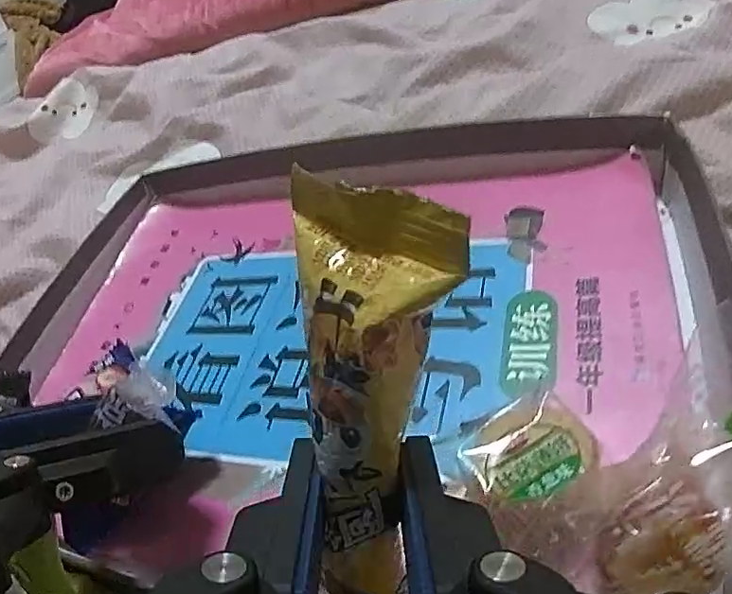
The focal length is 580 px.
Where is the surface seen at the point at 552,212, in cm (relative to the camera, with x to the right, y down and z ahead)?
(8.3, -3.8, 24.8)

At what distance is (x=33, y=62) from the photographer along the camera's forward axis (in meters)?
1.364

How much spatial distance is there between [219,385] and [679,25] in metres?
0.383

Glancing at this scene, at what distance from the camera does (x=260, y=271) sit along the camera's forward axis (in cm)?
27.8

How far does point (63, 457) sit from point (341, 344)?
8.9 centimetres

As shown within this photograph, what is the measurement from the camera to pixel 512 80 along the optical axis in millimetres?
332

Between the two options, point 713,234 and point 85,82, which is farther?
point 85,82

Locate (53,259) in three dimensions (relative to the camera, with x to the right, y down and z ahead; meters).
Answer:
(-0.201, -0.025, 0.336)

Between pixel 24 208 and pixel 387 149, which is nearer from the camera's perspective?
pixel 387 149

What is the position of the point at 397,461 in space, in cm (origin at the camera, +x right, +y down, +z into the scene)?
(0.6, 3.0, 10.4)

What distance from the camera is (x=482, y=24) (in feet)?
1.315

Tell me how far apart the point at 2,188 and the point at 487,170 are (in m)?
0.449

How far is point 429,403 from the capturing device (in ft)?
0.640

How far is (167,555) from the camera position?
0.175 meters

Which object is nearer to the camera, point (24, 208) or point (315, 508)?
point (315, 508)

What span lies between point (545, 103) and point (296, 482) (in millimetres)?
268

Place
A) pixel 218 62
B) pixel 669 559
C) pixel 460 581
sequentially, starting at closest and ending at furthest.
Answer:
pixel 460 581, pixel 669 559, pixel 218 62

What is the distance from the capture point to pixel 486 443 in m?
0.154

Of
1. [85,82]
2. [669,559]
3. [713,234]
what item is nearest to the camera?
[669,559]

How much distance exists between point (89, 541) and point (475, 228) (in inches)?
8.13

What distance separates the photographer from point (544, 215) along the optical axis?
248mm

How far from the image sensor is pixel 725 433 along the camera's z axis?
0.099 meters

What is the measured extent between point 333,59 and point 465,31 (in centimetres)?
10.6
